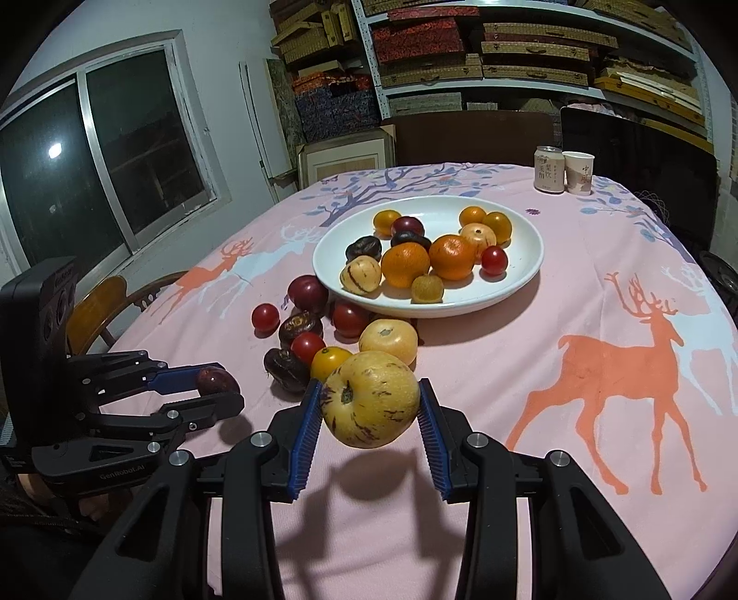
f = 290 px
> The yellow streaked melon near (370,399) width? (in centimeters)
3.8
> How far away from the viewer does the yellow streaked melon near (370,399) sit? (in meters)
0.095
